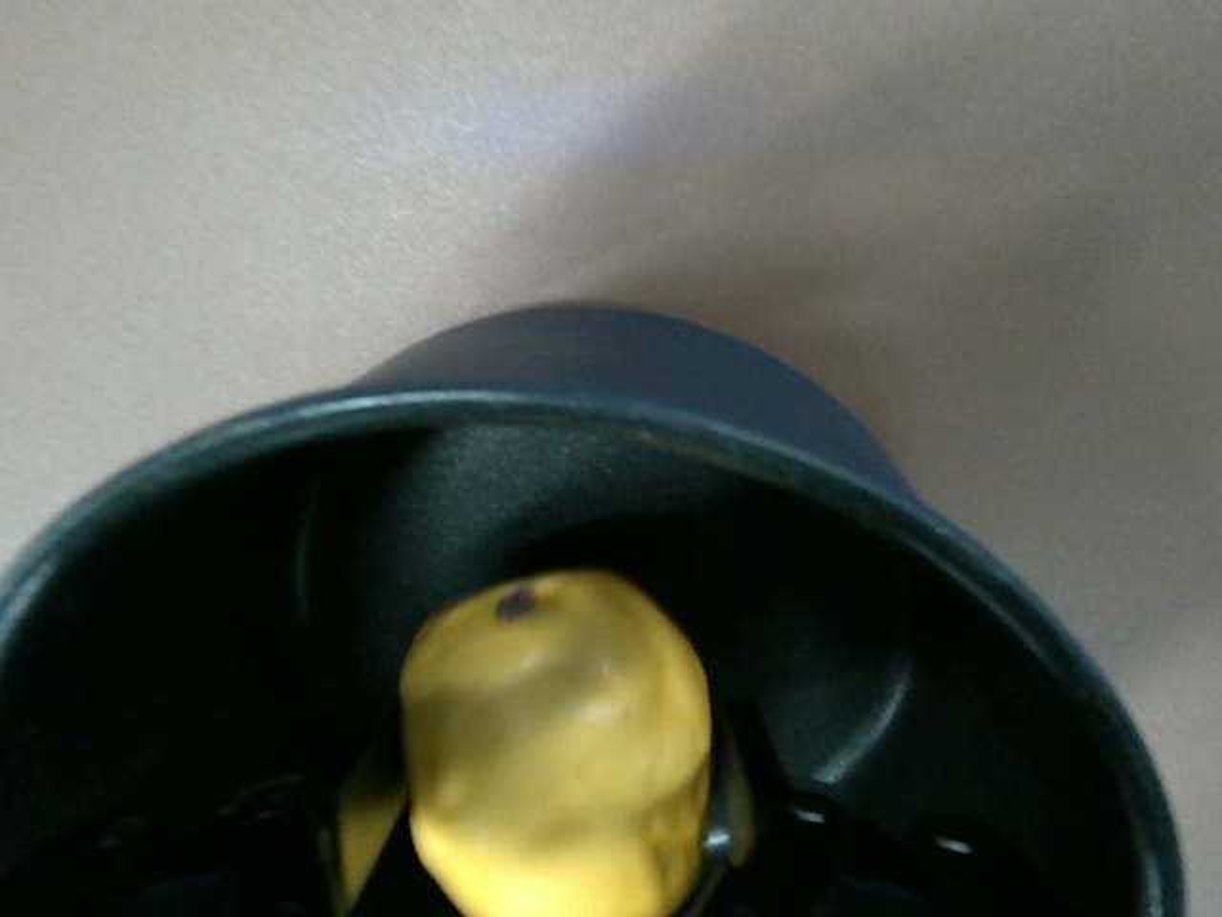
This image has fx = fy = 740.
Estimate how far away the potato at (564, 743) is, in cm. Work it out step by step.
Real size ≈ 5.7 cm
Endpoints: (403, 743), (711, 743)
Apparent size = 711 − 403 = 308 px
Depth = focal length × real size / apparent size = 740 × 5.7 / 308 = 13.7 cm
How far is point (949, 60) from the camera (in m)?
0.132
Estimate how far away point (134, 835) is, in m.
0.104
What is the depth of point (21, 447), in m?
0.183
